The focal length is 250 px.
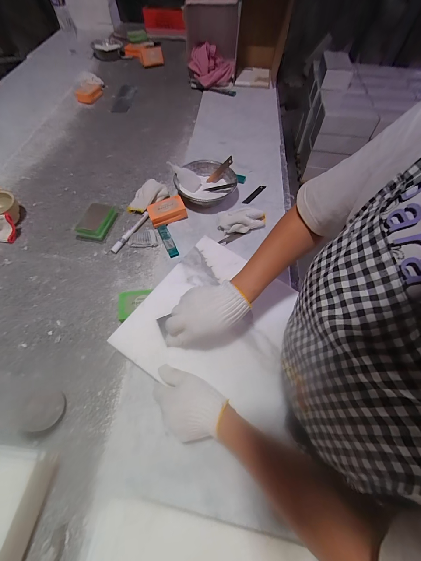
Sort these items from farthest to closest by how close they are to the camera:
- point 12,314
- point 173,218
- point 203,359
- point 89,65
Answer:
point 89,65 > point 173,218 > point 12,314 > point 203,359

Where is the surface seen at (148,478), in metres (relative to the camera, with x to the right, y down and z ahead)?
(-0.092, 0.292, 0.364)

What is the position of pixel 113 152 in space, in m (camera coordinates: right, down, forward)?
(-0.316, -0.416, 0.799)

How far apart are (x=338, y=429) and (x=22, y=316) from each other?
57.5cm

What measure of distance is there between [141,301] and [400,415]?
0.41 meters

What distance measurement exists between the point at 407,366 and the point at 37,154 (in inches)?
40.55

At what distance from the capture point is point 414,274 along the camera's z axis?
19.0 centimetres

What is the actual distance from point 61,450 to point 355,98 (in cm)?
216.4

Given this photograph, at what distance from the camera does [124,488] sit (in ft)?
1.17

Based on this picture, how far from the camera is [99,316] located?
50.4cm

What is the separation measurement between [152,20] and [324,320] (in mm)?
1823

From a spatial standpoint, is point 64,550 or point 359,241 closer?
point 359,241

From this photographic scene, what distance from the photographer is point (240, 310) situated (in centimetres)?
39.2

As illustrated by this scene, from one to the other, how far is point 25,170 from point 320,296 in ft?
2.96

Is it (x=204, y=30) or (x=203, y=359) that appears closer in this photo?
(x=203, y=359)

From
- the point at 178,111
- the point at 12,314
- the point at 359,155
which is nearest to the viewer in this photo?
the point at 359,155

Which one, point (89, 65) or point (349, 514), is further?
point (89, 65)

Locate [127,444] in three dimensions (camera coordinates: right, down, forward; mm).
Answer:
(-130, 257, 385)

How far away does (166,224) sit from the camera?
0.63 m

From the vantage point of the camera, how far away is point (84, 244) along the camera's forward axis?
1.982 feet

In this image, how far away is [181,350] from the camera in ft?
1.44

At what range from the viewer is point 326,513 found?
24.7cm

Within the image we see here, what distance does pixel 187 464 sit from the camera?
1.231 ft
